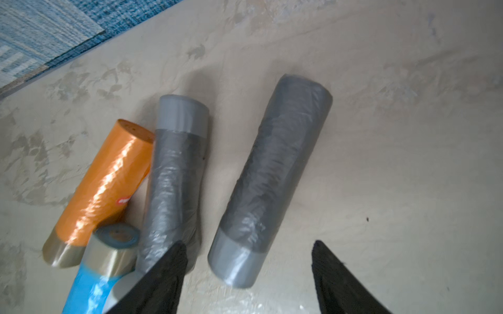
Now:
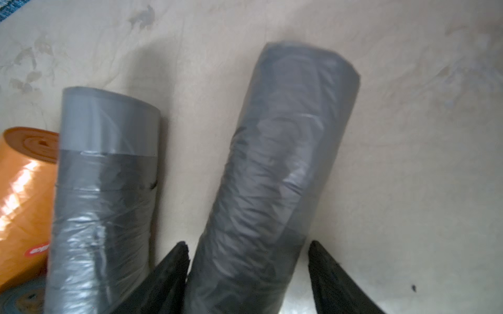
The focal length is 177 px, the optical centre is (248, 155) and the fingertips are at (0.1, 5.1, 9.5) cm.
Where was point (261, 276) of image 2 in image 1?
[276, 195]
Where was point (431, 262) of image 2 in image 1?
[378, 202]
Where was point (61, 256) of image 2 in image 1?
[159, 188]
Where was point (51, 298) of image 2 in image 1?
[152, 213]
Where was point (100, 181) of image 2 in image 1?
[181, 147]
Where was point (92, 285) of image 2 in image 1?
[174, 209]
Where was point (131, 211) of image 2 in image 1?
[194, 169]
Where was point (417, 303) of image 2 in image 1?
[370, 229]
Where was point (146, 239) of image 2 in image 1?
[198, 192]
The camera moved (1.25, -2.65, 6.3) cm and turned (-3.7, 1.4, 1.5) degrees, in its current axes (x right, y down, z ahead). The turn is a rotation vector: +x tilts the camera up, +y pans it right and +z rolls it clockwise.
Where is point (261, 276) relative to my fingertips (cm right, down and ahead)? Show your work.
In image 1: (276, 195)
Lens distortion: small
Corrected for the turn = (276, 195) rotated by (3.7, -1.4, -1.5) degrees = (272, 182)
Disparity in y = 182 - 276 = -94 px
Pixels from centre = 182 - 155 = 27 px
Depth = (focal length * move down - pixels from centre * move ahead) / disparity = (177 * (-2.65) - 27 * 6.3) / (-94) = (-469.05 - 170.1) / (-94) = -639.15 / (-94) = 6.8 cm
Right of the camera ≈ 0.5 cm
Down from the camera ≈ 4.3 cm
Offset = (right, down, depth) - fingertips = (0.5, 4.3, 6.8) - (0.1, 5.1, 9.5) = (0.4, -0.8, -2.7) cm
Between the fingers? no
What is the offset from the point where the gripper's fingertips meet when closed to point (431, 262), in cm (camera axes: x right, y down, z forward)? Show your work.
In image 1: (378, 202)
Lens distortion: small
Corrected for the turn = (378, 202) rotated by (3.7, -1.4, -1.5) degrees = (371, 186)
Disparity in y = 186 - 262 = -76 px
Pixels from centre = 186 - 155 = 31 px
Depth = (focal length * move down - pixels from centre * move ahead) / disparity = (177 * (-2.65) - 31 * 6.3) / (-76) = (-469.05 - 195.3) / (-76) = -664.35 / (-76) = 8.7 cm
Right of the camera ≈ 9.2 cm
Down from the camera ≈ 4.9 cm
Offset = (right, down, depth) - fingertips = (9.2, 4.9, 8.7) - (0.1, 5.1, 9.5) = (9.1, -0.2, -0.8) cm
Between the fingers? no
